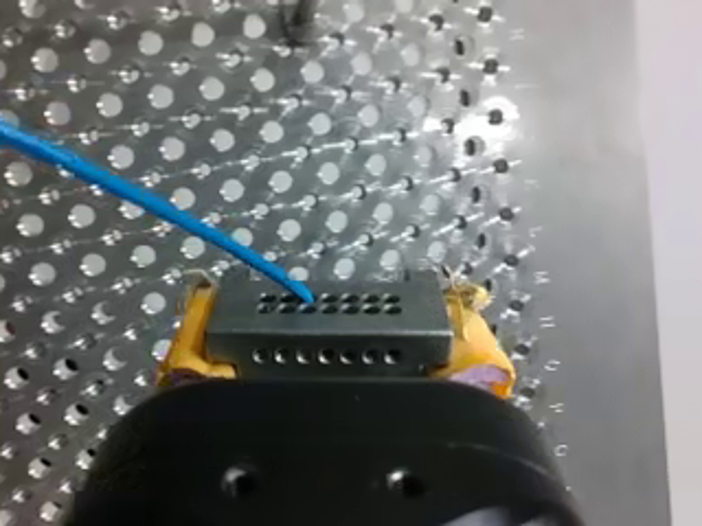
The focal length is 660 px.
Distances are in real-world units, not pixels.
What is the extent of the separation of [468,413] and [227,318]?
49mm

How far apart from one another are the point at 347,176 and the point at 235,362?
16.7cm

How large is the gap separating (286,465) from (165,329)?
0.21 metres

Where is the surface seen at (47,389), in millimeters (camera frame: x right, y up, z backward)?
(-126, -52, -270)

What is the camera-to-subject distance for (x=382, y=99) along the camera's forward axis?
0.881ft

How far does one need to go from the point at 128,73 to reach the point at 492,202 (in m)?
0.16

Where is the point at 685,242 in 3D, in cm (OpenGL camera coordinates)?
(16.1, 1.0, -32.5)

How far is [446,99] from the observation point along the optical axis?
0.27 metres

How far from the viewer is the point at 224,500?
71 millimetres

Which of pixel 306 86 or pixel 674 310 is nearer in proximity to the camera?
pixel 306 86

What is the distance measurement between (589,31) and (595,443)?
0.634ft

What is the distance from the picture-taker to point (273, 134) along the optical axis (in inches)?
10.37

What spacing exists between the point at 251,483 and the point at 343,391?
0.02m

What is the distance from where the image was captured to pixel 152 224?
263 millimetres

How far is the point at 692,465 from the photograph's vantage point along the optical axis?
34.3 centimetres

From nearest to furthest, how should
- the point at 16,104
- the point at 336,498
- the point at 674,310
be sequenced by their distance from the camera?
the point at 336,498 < the point at 16,104 < the point at 674,310

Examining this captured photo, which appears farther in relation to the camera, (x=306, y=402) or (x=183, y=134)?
(x=183, y=134)

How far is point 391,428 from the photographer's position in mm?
81

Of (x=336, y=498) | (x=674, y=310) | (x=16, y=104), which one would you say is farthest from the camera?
(x=674, y=310)

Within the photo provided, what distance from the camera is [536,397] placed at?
1.051 ft

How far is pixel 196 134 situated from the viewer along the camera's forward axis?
0.26 meters

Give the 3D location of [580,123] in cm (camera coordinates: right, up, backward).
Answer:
(9.7, 5.9, -28.6)
